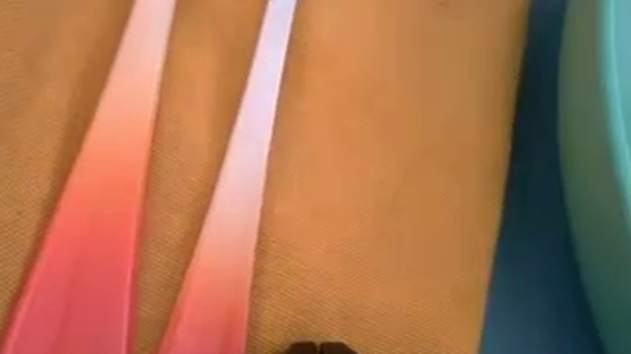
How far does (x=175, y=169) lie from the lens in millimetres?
104

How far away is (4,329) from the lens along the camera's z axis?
0.284 feet

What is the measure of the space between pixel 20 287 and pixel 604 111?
98 millimetres

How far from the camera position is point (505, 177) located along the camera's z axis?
130 millimetres

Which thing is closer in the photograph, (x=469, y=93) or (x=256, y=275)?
(x=256, y=275)

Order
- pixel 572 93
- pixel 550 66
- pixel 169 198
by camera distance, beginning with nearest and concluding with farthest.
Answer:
pixel 169 198 < pixel 572 93 < pixel 550 66

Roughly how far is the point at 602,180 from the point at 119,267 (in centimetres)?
8.0

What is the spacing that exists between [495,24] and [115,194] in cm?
8.8

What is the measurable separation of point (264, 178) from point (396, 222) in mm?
26

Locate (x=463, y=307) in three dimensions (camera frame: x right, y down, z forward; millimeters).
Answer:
(26, 23, 115)

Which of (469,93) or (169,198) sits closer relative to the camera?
(169,198)

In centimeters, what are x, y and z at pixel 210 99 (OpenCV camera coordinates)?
(-1.8, -1.3, 11.1)

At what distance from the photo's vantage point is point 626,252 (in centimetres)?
10.8

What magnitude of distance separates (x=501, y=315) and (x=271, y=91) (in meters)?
0.059

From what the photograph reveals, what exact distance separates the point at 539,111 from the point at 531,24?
2.2 cm

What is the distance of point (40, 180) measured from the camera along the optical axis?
0.316ft

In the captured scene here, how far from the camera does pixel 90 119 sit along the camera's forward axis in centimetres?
10.3

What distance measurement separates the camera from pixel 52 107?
0.330 ft

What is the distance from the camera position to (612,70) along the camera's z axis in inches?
4.54

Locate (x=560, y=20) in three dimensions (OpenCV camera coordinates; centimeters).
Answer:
(5.6, -3.5, 15.8)

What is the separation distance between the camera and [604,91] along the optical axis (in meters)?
0.114

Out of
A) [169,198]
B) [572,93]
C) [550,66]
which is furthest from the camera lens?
[550,66]
